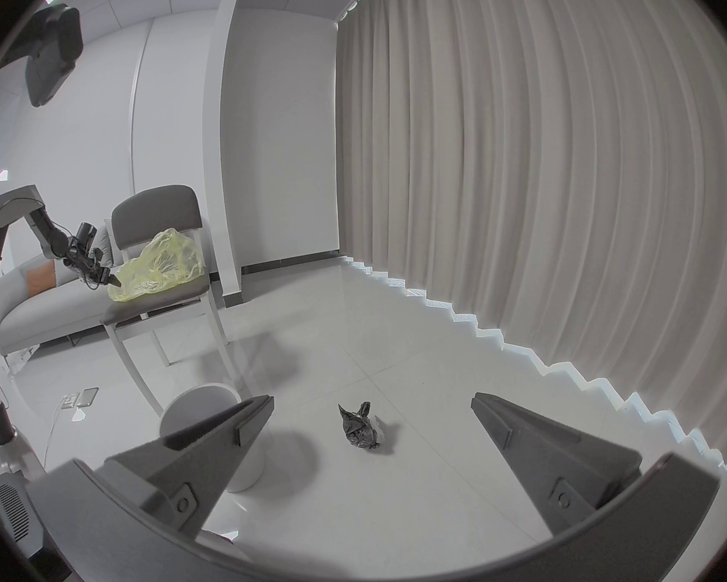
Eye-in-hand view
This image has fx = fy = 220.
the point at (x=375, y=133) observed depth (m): 1.46
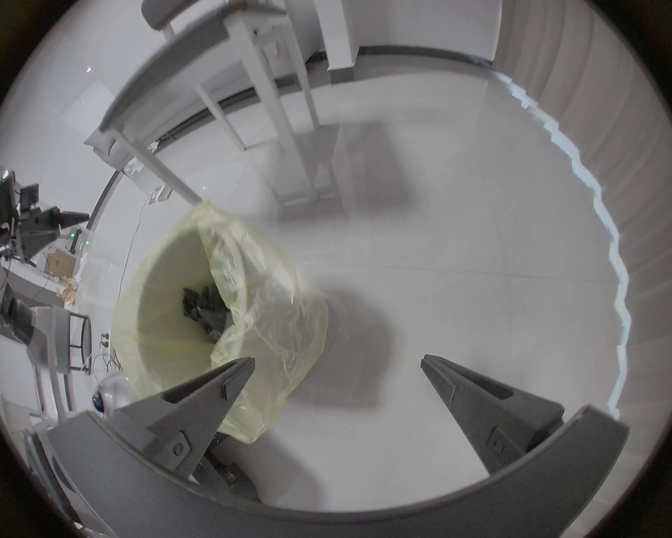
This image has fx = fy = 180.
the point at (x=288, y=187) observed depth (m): 0.50
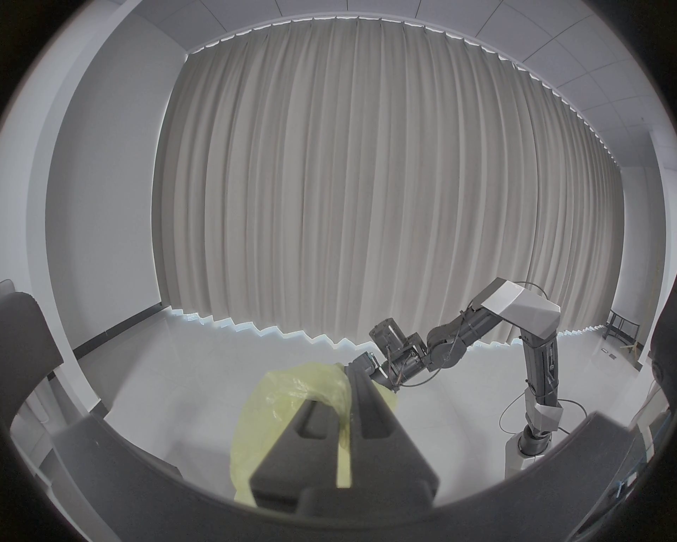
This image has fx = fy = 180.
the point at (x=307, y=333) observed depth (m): 1.39
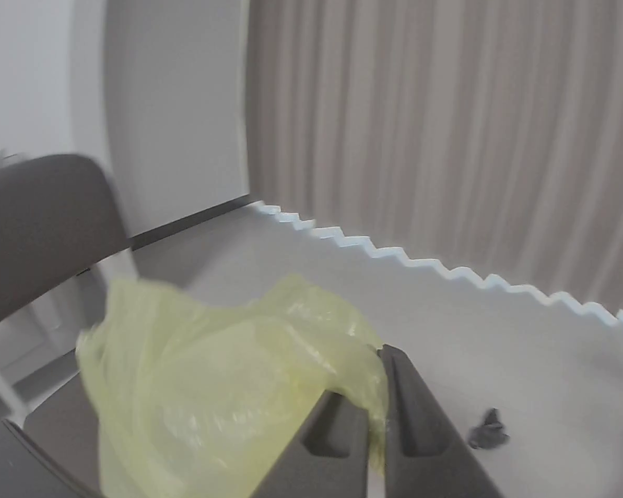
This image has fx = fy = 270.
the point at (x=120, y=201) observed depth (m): 1.48
